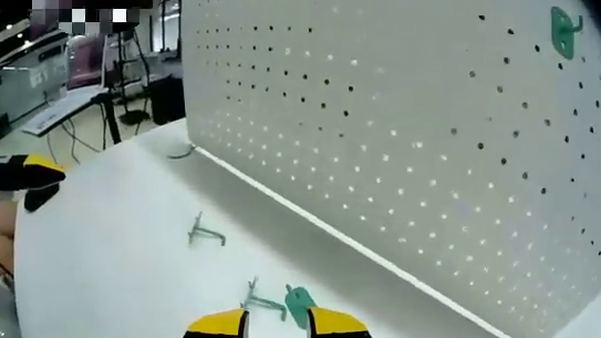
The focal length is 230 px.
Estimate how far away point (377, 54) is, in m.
0.158
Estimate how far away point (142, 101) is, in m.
3.343
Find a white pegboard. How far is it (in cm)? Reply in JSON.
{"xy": [394, 126], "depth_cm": 18.2}
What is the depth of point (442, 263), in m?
0.201
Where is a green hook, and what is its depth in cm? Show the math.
Location: (299, 304)
Opposite edges: (288, 312), (311, 297)
Apparent span = √((311 − 288)² + (312 − 297)²) = 27 px
Physical span ≈ 2.6 cm
Distance from the camera = focal length × physical span ÷ apparent span = 230 × 2.6 ÷ 27 = 22.1 cm
